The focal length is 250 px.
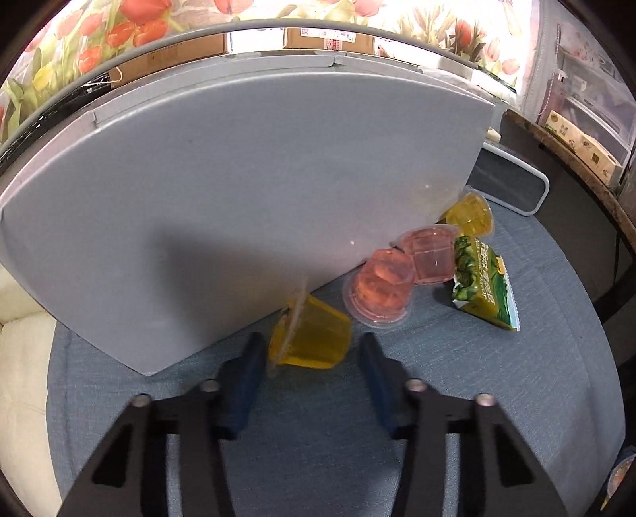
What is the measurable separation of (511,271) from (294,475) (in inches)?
9.06

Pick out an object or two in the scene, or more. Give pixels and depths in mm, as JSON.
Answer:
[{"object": "tipped yellow cup", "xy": [312, 338], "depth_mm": 105}, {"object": "green packet", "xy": [483, 286], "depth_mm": 131}, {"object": "white box", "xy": [247, 191], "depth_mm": 72}]

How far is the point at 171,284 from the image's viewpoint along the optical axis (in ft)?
0.258

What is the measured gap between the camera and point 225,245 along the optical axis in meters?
0.082

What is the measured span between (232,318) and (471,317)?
0.153 metres

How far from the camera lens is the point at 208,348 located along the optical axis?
0.405ft

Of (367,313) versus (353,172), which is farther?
(367,313)

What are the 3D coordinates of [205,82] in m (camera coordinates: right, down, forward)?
(-0.105, -0.187, 0.165)

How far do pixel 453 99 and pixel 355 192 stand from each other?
0.080 metres

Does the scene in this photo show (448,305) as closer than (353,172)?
No

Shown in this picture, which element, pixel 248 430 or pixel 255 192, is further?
pixel 248 430

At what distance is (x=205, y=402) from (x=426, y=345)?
12.1 cm

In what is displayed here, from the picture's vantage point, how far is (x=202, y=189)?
0.203 ft

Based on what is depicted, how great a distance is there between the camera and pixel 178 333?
0.100 meters

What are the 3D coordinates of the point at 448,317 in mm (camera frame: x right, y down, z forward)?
(89, 28, 143)

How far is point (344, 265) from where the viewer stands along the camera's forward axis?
14.6cm

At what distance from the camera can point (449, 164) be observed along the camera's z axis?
134 millimetres

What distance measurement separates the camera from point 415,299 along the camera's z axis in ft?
0.493
